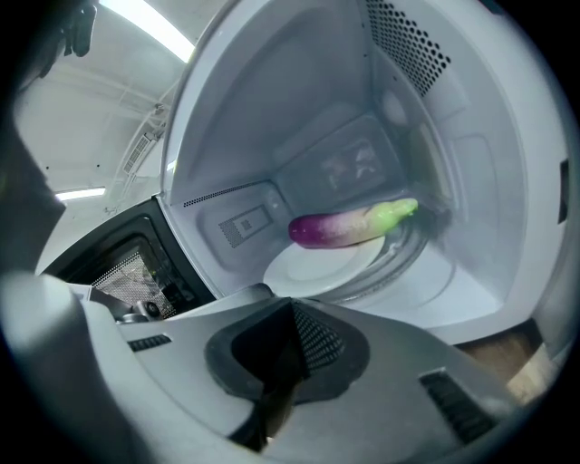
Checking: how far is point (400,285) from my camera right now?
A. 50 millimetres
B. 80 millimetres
B. 80 millimetres
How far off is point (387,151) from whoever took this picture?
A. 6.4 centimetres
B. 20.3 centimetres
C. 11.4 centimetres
B. 20.3 centimetres
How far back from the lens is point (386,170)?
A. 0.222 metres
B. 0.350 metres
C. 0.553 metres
A. 0.222 metres
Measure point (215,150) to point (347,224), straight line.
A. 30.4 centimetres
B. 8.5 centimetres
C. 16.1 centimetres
C. 16.1 centimetres
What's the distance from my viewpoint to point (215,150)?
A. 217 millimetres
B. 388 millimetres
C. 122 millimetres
C. 122 millimetres
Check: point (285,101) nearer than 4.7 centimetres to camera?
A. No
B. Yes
A. No
